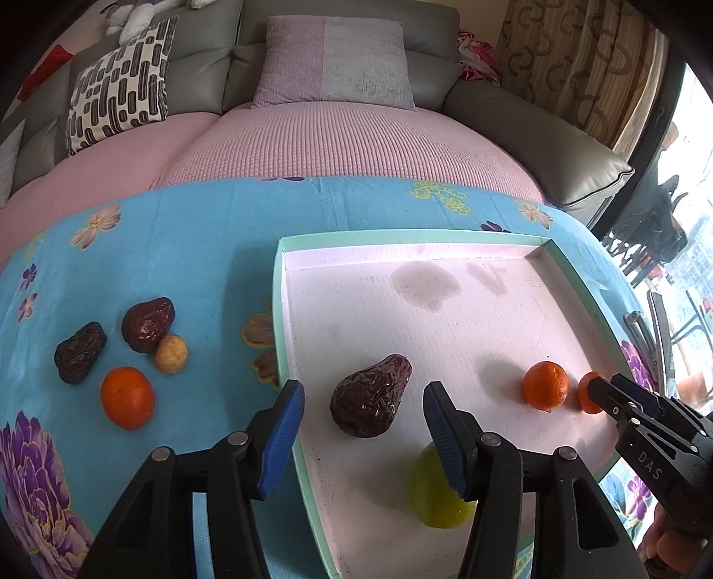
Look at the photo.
Between the small tan ball located at column 172, row 354 and the green fruit located at column 439, row 495, the object deeper in the scene is the small tan ball.
Checking the dark wrinkled date located at column 370, row 401 against the spot at pixel column 405, row 306, the farther from the camera turns out to be the spot at pixel column 405, row 306.
Seen from the camera, the spot at pixel column 210, row 300 lies at a depth of 17.7 centimetres.
The spot at pixel column 278, row 181 and the spot at pixel column 531, row 433 differ in depth, and the closer of them is the spot at pixel column 531, row 433.
